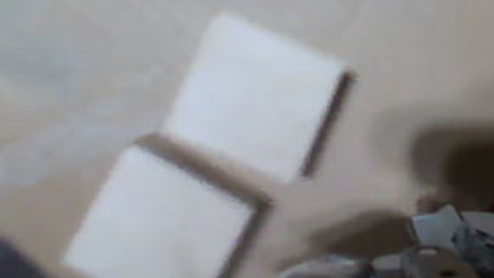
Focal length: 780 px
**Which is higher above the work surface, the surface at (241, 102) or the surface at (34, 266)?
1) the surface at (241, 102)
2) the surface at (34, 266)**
1

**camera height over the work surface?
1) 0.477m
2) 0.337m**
2

